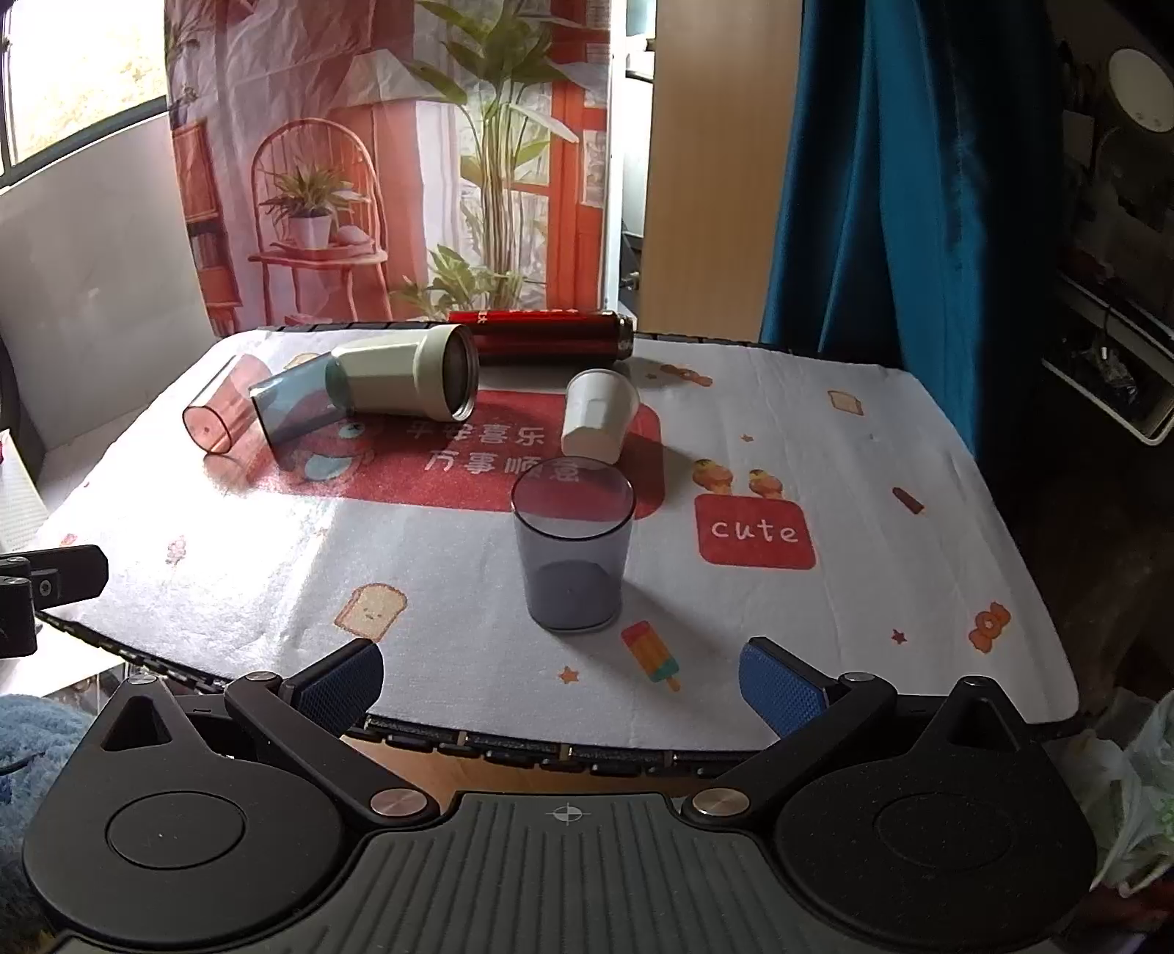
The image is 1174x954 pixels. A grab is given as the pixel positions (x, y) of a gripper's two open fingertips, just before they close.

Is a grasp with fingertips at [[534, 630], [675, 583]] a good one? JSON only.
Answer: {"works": false, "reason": "misses"}

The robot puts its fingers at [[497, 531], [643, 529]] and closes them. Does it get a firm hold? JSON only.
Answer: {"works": true}

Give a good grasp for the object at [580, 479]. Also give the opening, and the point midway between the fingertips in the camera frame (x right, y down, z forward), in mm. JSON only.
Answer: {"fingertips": [[495, 529], [646, 534]], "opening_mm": 87, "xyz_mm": [2, 11, 315]}

